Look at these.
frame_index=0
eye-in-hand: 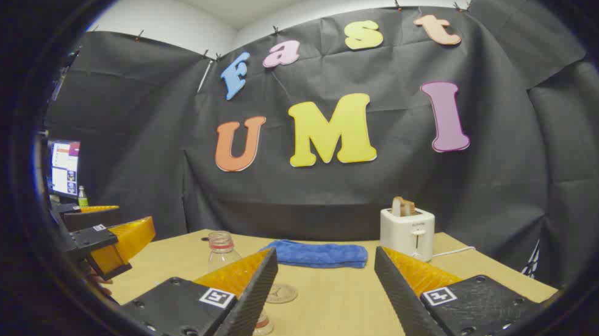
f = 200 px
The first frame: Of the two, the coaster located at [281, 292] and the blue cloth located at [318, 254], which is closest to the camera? The coaster
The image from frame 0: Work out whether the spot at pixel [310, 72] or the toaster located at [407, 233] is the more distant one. The spot at pixel [310, 72]
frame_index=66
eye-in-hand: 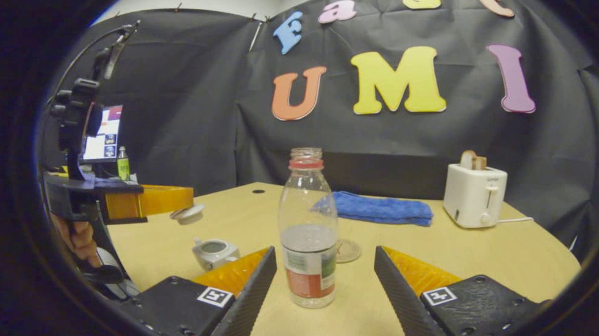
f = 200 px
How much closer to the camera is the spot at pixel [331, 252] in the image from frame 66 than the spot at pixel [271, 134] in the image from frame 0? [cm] 77.1 centimeters
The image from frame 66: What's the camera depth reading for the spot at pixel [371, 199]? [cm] 60.4 centimeters
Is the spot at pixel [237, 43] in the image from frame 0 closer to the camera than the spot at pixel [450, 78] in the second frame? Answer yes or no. No
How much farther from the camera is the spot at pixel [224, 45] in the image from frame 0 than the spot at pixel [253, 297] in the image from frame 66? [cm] 201.3 centimeters
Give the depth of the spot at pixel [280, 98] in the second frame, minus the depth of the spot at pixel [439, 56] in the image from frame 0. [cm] 46.5 centimeters
